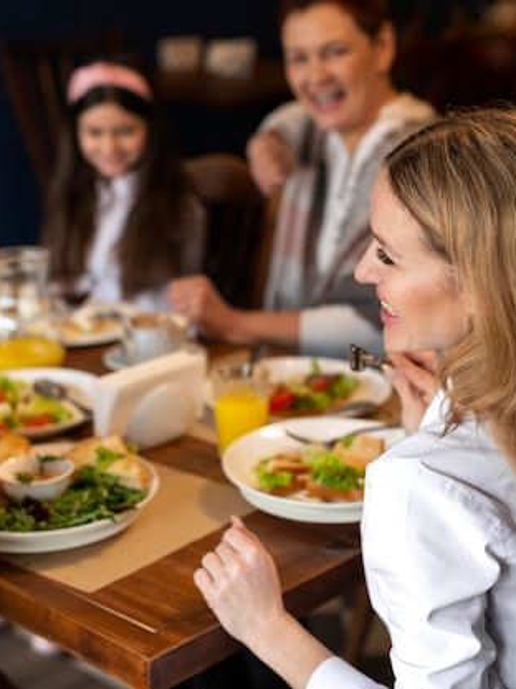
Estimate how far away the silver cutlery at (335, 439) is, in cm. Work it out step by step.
Opposite edges: (285, 435), (399, 428)
True size ~ 17.1 cm
Size in pixels = sqrt((399 - 285)**2 + (435 - 428)**2) = 114 px
Focal length ~ 1210 px
Depth = focal length * true size / size in pixels = 1210 * 17.1 / 114 = 181.5 cm
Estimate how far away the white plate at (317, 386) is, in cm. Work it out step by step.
Opposite edges: (269, 387), (390, 383)
True size ~ 21.0 cm
Size in pixels = sqrt((390 - 269)**2 + (387 - 383)**2) = 121 px
Depth = focal length * true size / size in pixels = 1210 * 21.0 / 121 = 210.0 cm
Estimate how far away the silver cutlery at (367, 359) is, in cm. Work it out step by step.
Opposite edges: (348, 349), (390, 366)
True size ~ 6.0 cm
Size in pixels = sqrt((390 - 348)**2 + (366 - 349)**2) = 45 px
Depth = focal length * true size / size in pixels = 1210 * 6.0 / 45 = 161.3 cm
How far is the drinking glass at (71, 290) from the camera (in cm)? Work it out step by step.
Opposite edges: (49, 287), (92, 287)
True size ~ 8.6 cm
Size in pixels = 92 - 49 = 43 px
Depth = focal length * true size / size in pixels = 1210 * 8.6 / 43 = 242.0 cm
